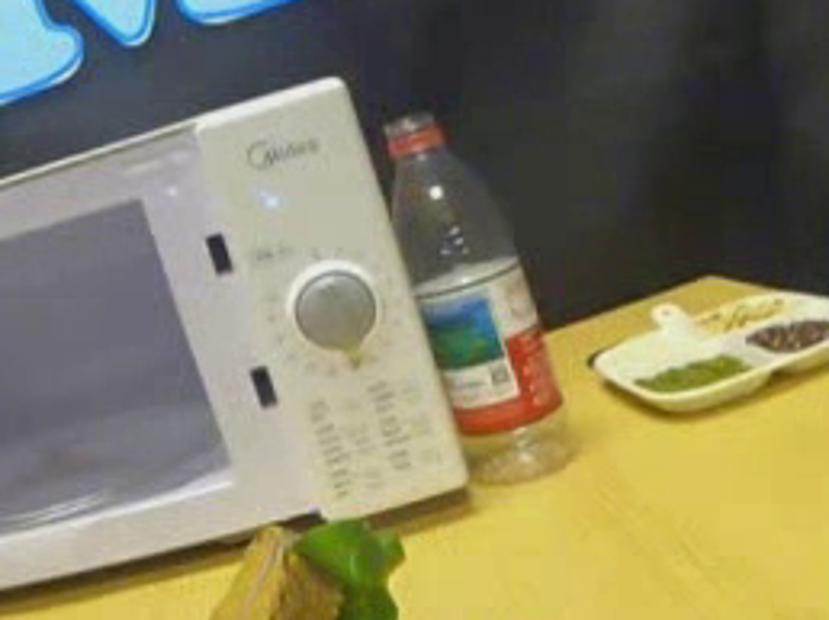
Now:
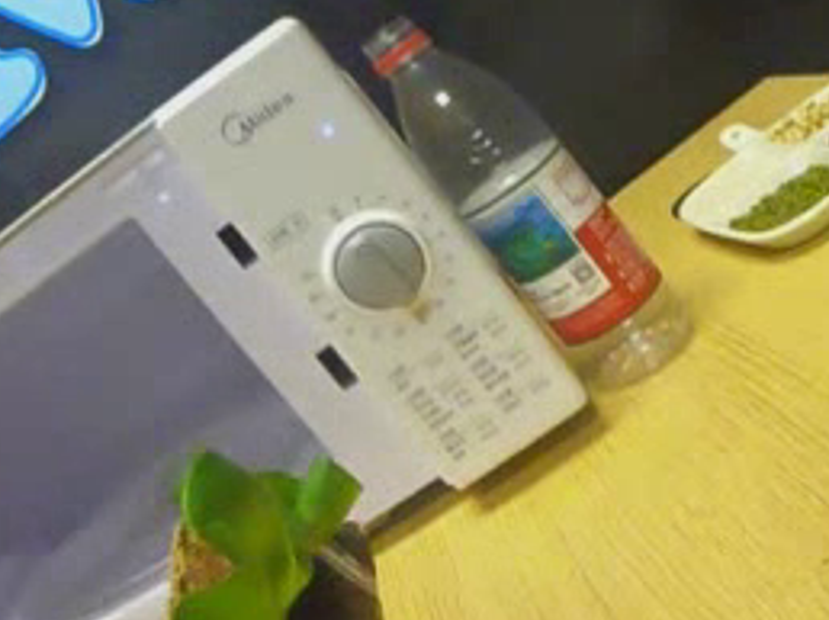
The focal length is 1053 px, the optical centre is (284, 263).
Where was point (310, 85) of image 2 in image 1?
[336, 139]
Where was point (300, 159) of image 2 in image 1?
[303, 198]
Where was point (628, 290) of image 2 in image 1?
[531, 404]
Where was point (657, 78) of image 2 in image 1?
[610, 247]
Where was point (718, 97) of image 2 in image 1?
[660, 280]
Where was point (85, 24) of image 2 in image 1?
[135, 24]
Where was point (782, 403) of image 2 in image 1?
[622, 523]
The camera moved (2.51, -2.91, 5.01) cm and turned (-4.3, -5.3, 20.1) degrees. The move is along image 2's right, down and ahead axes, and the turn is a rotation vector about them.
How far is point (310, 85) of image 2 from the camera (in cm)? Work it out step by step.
Match in image 1: (336, 139)
Lens distortion: too large to triangulate
Depth by eye ≈ 42.4 cm
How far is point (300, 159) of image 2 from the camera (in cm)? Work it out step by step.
Match in image 1: (303, 198)
Lens distortion: too large to triangulate
Depth by eye ≈ 43.3 cm
